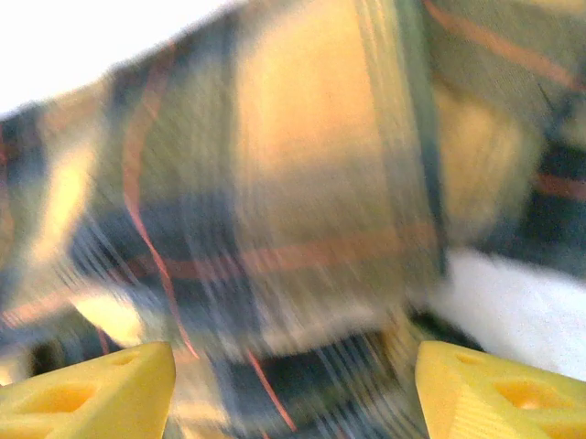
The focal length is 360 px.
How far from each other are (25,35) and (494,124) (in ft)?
0.792

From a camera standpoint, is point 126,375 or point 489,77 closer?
point 126,375

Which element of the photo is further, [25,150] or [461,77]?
[25,150]

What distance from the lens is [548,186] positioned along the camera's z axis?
0.123m

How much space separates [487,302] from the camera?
5.41 inches

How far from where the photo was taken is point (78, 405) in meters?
0.071

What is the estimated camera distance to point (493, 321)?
13.8 cm

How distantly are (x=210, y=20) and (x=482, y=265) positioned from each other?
0.152 m

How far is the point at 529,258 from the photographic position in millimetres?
129

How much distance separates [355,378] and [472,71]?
0.421 feet

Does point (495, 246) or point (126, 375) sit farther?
point (495, 246)

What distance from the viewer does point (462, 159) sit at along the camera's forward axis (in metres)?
0.132

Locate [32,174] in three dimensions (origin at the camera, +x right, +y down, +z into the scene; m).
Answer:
(-0.146, -0.028, 0.200)

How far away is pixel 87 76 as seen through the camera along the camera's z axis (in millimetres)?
187

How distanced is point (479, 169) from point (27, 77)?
0.783 feet

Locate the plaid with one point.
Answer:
(302,211)

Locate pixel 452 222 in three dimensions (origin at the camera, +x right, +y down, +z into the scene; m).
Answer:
(0.061, 0.000, 0.136)

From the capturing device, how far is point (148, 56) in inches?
6.73
